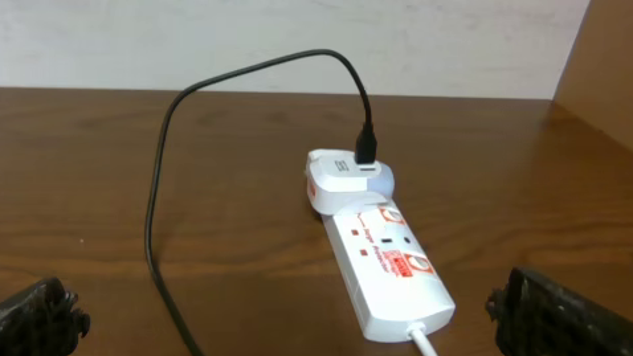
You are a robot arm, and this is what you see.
farther from viewpoint the spot at <519, 152> vs the spot at <563, 205>: spot at <519, 152>
Distance (the spot at <419, 271>, the spot at <237, 91>) (inches): 14.8
range to the spot at <419, 271> (inches): 12.0
camera-to-spot at <392, 133> distance (inches): 21.3
depth to the spot at <148, 234> (inches): 12.9
lens-to-spot at <484, 331> distance (inches): 12.0
